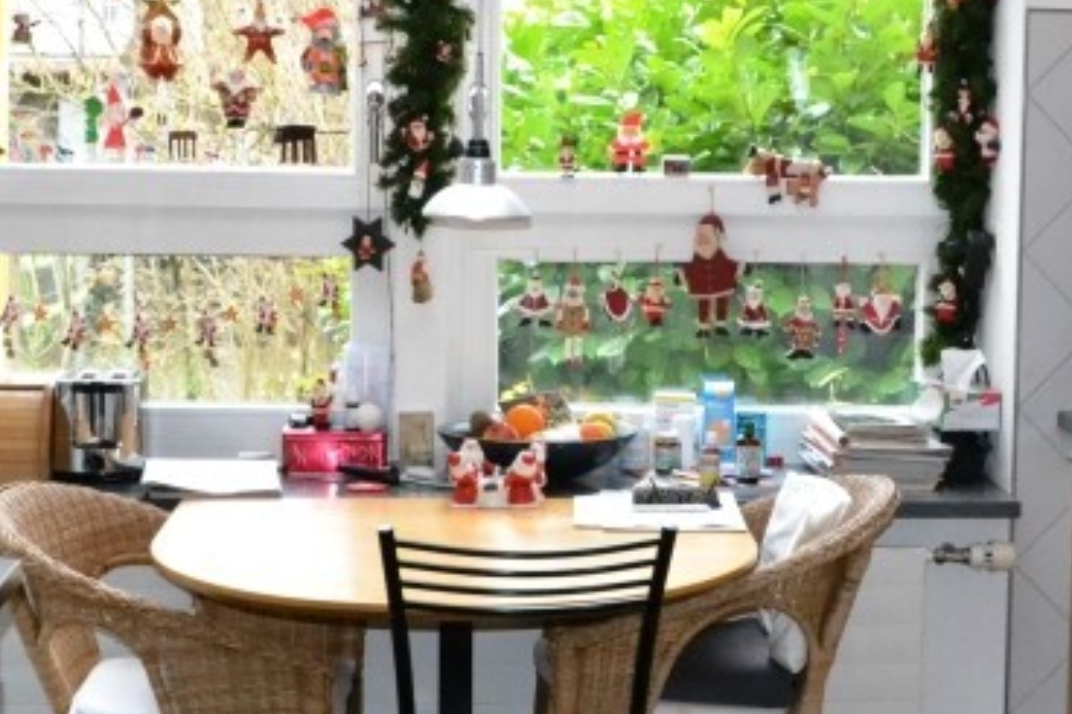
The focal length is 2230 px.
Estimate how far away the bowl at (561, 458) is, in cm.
437.3
